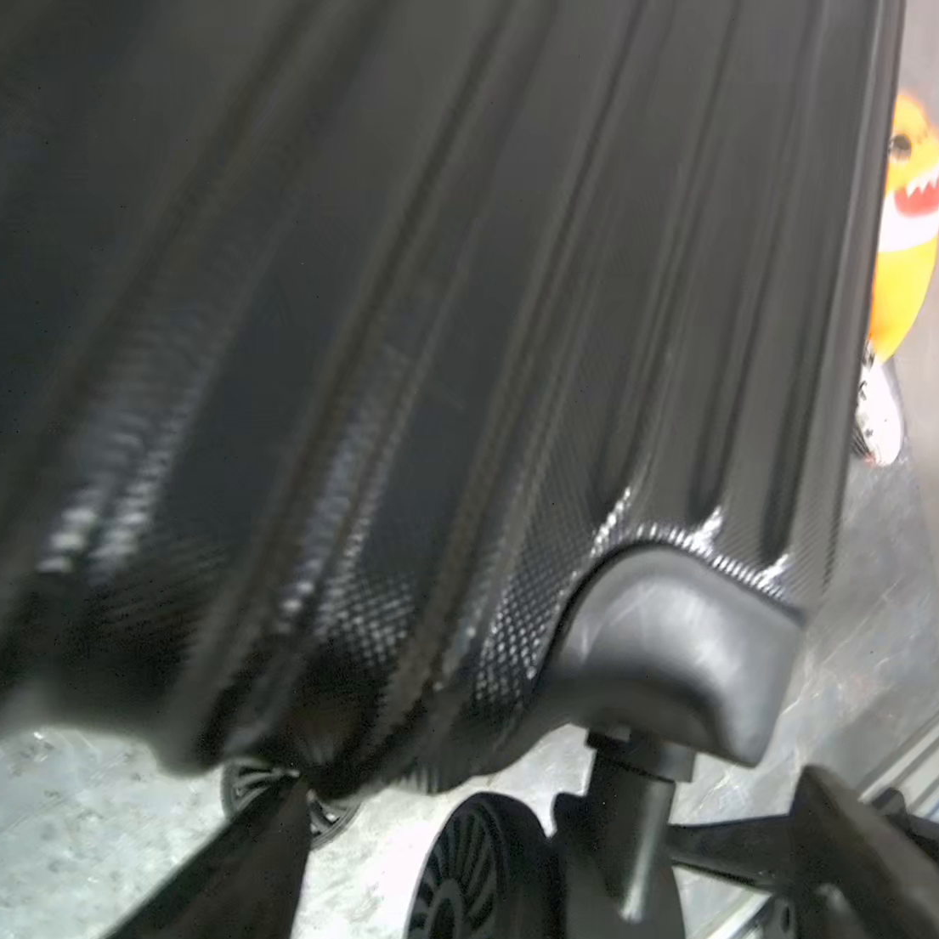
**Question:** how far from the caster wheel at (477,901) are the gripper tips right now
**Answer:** That's about 37 mm.

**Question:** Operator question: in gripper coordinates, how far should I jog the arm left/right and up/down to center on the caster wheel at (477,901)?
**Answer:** Go 14 mm to the left and 34 mm down.

